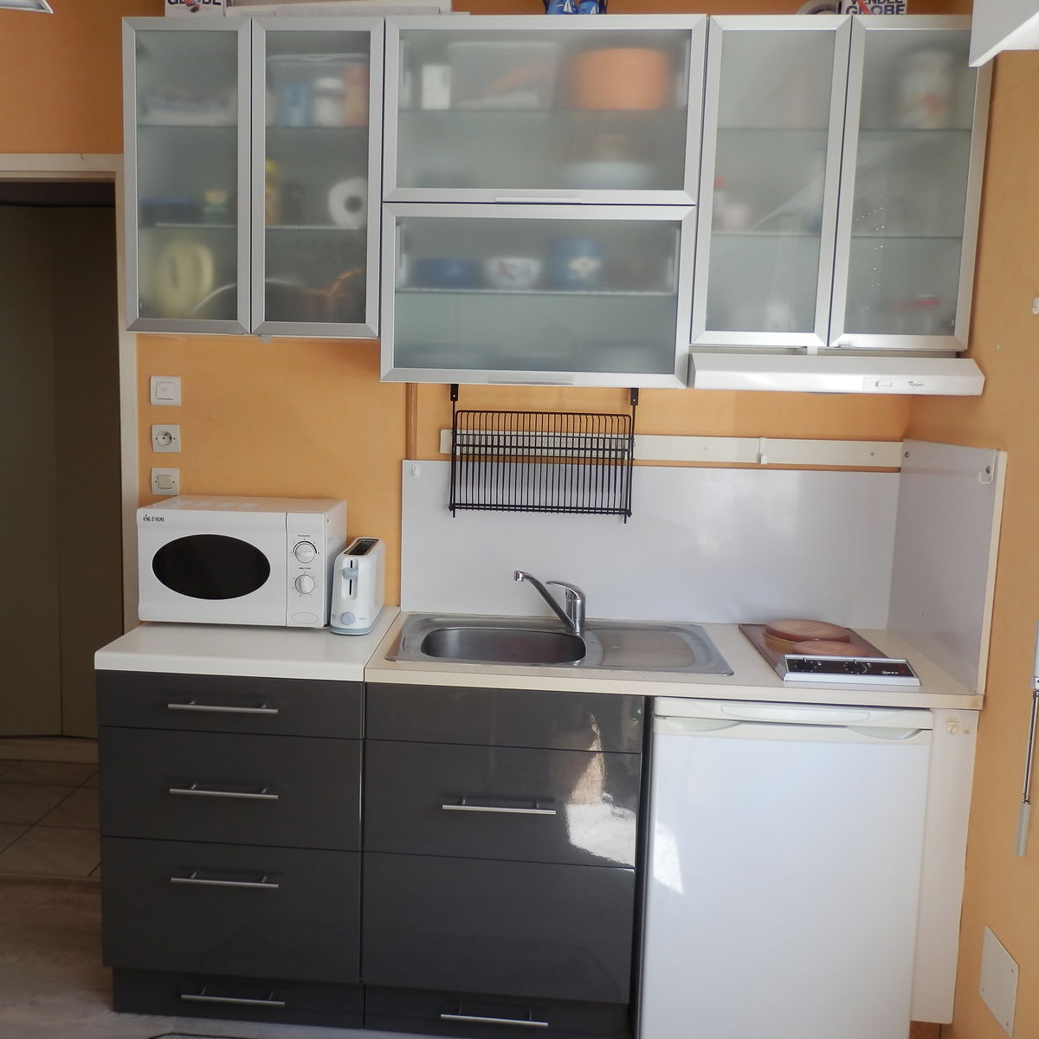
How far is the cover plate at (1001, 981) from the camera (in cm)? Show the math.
Edge pixels: (987, 927), (1009, 1036)
Real span ≈ 22.1 cm
Span in pixels = sqrt((1009 - 987)^2 + (1036 - 927)^2) = 111 px
Focal length ≈ 1000 px
Distance = focal length * real span / span in pixels = 1000 * 22.1 / 111 = 199.1 cm
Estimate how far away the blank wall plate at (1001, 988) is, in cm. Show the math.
Edge pixels: (987, 926), (1010, 1036)
Real span ≈ 22.1 cm
Span in pixels = sqrt((1010 - 987)^2 + (1036 - 926)^2) = 112 px
Distance = focal length * real span / span in pixels = 1000 * 22.1 / 112 = 197.3 cm
